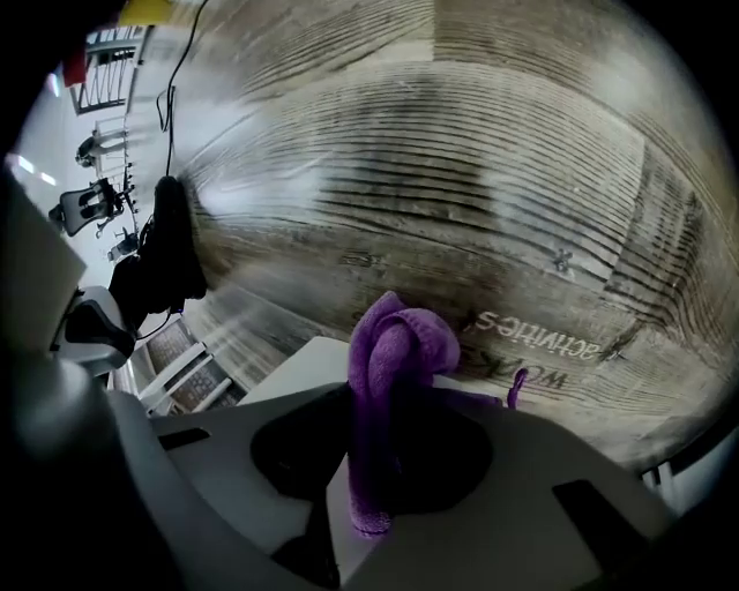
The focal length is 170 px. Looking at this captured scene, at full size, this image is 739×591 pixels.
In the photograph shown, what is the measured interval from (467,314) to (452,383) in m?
0.074

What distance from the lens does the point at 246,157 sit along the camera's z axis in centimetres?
11.0

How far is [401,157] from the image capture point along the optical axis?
0.074 metres

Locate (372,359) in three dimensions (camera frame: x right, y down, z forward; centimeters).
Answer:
(0.0, 3.6, 9.7)

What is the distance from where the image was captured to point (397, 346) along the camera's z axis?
0.096m

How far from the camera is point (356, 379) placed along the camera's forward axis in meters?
0.094

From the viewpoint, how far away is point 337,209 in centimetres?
10.3

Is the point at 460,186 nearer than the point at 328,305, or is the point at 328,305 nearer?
the point at 460,186

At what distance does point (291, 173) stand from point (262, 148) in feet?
0.137

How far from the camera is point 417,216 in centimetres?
8.7

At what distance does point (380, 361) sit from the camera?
0.311 feet

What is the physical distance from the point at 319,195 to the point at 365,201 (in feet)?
0.113

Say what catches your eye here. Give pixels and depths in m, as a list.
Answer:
- purple cloth (392, 371): 0.093 m

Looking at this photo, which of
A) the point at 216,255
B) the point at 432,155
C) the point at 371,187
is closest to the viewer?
the point at 432,155

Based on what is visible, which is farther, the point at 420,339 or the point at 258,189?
the point at 258,189

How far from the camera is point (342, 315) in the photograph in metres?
0.151

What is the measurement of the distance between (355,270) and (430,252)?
0.173ft

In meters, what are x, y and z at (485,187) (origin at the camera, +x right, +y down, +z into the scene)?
(0.052, -0.051, 0.066)
